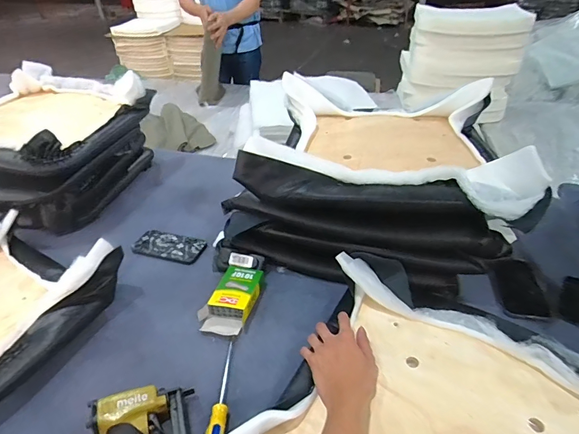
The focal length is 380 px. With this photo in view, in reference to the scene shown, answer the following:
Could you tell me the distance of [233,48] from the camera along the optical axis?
2704 mm

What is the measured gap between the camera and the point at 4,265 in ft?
2.717

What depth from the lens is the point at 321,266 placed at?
817mm

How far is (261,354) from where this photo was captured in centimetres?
69.1

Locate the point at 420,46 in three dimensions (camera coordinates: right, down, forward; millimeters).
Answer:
(709, -920, 2077)

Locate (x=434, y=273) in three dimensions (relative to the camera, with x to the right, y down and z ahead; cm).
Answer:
(28.2, 11.0, 74.2)

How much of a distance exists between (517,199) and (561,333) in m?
0.272

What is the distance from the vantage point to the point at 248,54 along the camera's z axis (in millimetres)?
2742

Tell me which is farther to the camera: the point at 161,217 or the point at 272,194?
the point at 161,217

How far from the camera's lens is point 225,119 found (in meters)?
2.068

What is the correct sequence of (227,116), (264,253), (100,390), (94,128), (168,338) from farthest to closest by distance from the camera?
(227,116), (94,128), (264,253), (168,338), (100,390)

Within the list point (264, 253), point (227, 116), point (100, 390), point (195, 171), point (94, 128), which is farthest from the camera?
point (227, 116)

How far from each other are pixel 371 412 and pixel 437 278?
0.309 meters

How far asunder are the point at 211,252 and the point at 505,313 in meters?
0.620

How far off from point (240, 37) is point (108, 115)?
6.148ft

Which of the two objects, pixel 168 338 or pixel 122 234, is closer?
pixel 168 338

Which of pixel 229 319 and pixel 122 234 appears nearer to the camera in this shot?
pixel 229 319

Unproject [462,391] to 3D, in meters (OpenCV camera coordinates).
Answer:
(0.253, 0.255, 0.558)

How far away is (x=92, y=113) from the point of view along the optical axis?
106.6 centimetres

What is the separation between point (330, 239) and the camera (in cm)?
77.1

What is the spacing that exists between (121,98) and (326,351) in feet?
3.055

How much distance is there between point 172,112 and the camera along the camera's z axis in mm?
1995

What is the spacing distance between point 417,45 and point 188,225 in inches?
68.39
